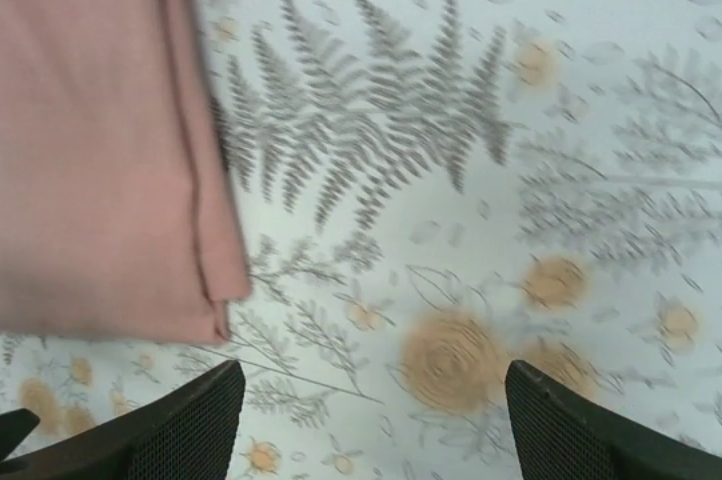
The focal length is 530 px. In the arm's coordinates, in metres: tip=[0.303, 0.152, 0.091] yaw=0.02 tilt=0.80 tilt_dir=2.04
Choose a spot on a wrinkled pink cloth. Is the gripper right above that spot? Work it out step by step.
Wrinkled pink cloth: at (94, 224)
Spot straight below the gripper: (452, 322)
Offset right in the picture: about -0.178 m
Offset up in the picture: about 0.041 m
Picture right, in the arm's axes = (cos(yaw), sin(yaw)) = (cos(0.02), sin(0.02)) = (1.000, 0.020)
Picture up, in the arm's axes = (-sin(yaw), cos(yaw)) = (-0.020, 1.000)
Move = offset right * picture right + offset up * picture up = -0.178 * (1.000, 0.020) + 0.041 * (-0.020, 1.000) = (-0.179, 0.037) m
Goal = tip + move = (0.303, 0.152) + (-0.179, 0.037) = (0.124, 0.189) m
Distance to move = sqrt((-0.179)^2 + 0.037^2) = 0.183 m
Lined up (within 0.02 m)? 0.183 >= 0.02, so no
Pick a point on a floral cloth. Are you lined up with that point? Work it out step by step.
Floral cloth: at (489, 172)
Spot straight below the gripper: (452, 322)
Offset right in the picture: about 0.013 m
Offset up in the picture: about 0.061 m
Picture right, in the arm's axes = (cos(yaw), sin(yaw)) = (cos(0.02), sin(0.02)) = (1.000, 0.020)
Picture up, in the arm's axes = (-sin(yaw), cos(yaw)) = (-0.020, 1.000)
Move = offset right * picture right + offset up * picture up = 0.013 * (1.000, 0.020) + 0.061 * (-0.020, 1.000) = (0.012, 0.061) m
Goal = tip + move = (0.303, 0.152) + (0.012, 0.061) = (0.315, 0.213) m
Distance to move = sqrt(0.012^2 + 0.061^2) = 0.062 m
Lined up (within 0.02 m)? 0.062 >= 0.02, so no
